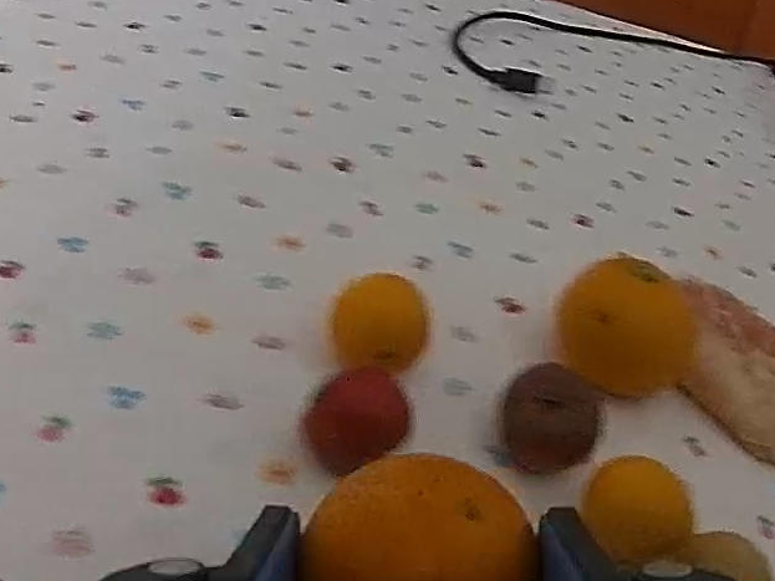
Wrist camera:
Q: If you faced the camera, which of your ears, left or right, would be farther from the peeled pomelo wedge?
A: Right
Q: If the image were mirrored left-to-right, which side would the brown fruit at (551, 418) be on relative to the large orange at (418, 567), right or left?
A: Left
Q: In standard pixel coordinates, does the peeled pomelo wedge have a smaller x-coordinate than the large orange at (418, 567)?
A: No
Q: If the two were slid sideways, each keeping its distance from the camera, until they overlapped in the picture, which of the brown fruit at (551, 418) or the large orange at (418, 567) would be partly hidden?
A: The brown fruit
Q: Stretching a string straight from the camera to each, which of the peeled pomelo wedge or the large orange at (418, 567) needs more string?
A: The peeled pomelo wedge
